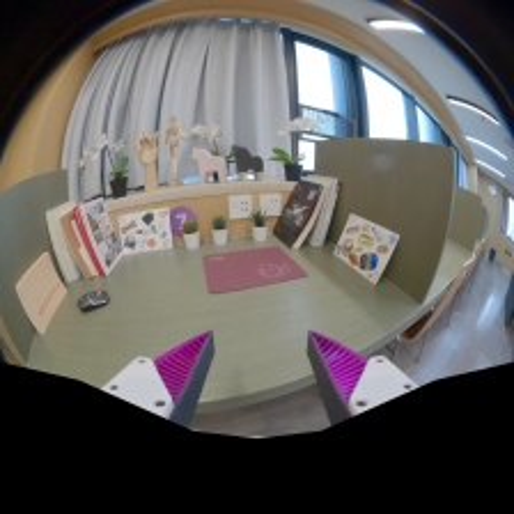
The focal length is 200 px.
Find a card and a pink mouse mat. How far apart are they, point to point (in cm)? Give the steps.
Card: pixel (368, 246), depth: about 52.3 cm
Pink mouse mat: pixel (253, 269), depth: about 56.0 cm
Difference across the image: about 34.0 cm
Depth difference = 56.0 - 52.3 = 3.7 cm
Distance = sqrt(difference across the image^2 + depth difference^2) = sqrt(34.0^2 + 3.7^2) = 34.2 cm
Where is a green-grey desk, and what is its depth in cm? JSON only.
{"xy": [230, 322], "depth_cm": 37.8}
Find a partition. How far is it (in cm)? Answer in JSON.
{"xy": [379, 184], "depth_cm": 46.5}
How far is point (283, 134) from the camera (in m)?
0.72
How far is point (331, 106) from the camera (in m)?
1.16
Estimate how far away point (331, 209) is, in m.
0.66
